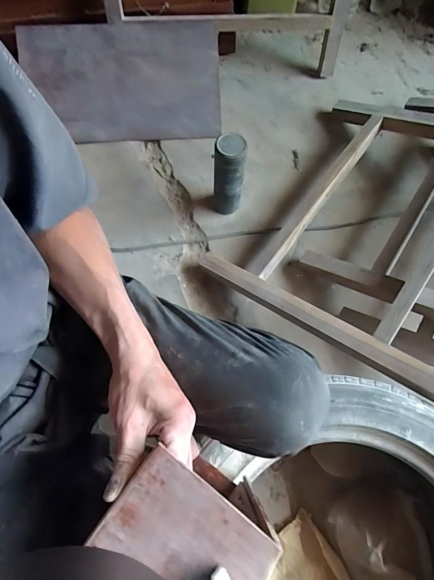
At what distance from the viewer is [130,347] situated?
1.053ft

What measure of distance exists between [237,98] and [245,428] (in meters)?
1.058

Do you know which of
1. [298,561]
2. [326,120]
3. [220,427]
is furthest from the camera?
[326,120]

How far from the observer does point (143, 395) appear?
0.299 m

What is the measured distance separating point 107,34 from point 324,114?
0.645m

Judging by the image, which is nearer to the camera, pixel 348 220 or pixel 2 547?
pixel 2 547

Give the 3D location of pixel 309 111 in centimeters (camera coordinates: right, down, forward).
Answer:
(28.4, -54.5, 105.0)

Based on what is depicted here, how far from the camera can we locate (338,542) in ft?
2.081

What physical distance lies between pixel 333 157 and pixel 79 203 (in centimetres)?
80.8

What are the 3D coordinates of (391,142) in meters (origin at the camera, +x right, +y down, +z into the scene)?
(0.533, -0.450, 1.044)

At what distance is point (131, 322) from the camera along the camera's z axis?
33.6cm

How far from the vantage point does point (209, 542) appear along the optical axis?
25.5 centimetres

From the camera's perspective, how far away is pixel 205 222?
886 mm

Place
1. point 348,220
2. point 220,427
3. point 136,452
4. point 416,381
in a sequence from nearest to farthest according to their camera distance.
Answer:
point 136,452
point 220,427
point 416,381
point 348,220

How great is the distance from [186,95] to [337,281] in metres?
0.648

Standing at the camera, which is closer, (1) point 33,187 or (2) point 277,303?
(1) point 33,187

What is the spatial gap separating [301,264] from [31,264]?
0.627 m

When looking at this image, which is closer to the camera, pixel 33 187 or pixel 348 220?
pixel 33 187

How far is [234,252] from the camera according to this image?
85.3cm

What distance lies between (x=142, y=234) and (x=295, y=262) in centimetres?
38.7

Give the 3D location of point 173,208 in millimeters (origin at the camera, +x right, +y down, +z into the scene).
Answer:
(-116, -216, 908)

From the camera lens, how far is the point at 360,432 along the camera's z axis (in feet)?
1.789

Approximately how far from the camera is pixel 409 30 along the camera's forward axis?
1.317 meters
